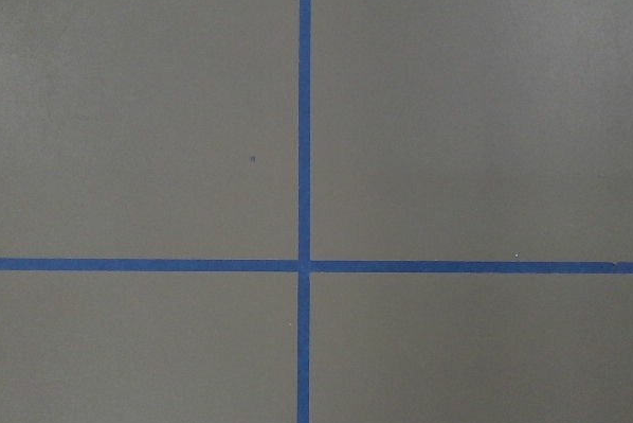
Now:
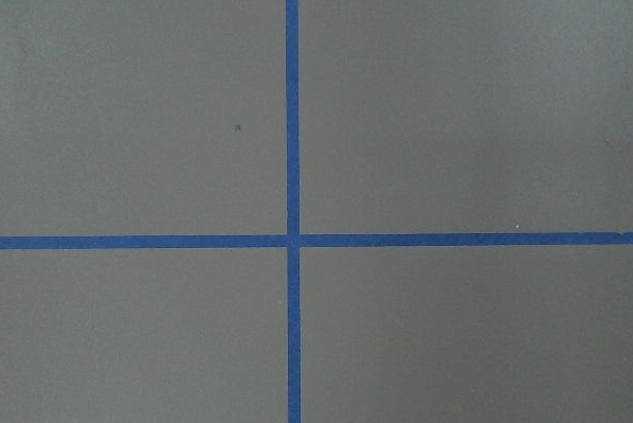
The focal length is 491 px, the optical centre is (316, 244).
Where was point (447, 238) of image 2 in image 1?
[449, 265]
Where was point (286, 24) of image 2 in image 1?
[300, 63]
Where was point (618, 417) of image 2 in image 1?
out of view
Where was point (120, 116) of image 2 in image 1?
[142, 146]
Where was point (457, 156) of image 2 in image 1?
[460, 188]
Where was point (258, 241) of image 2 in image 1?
[271, 266]
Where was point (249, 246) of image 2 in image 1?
[262, 271]
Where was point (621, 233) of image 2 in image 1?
[614, 263]
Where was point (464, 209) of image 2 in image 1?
[465, 238]
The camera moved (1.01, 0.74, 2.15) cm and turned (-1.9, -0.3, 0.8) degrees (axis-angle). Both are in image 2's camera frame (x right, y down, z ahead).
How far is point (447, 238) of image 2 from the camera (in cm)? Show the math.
Same point in image 1: (449, 265)
Lens distortion: small
With the camera's turn undone = (449, 265) rotated by (1.9, 0.3, -0.8) degrees = (452, 247)
Disparity in y = 247 - 238 = 9 px, too small to triangulate
Estimated depth ≈ 39.8 cm
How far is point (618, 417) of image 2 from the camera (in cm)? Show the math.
Same point in image 1: out of view, so can't triangulate
Estimated depth ≈ 39.8 cm
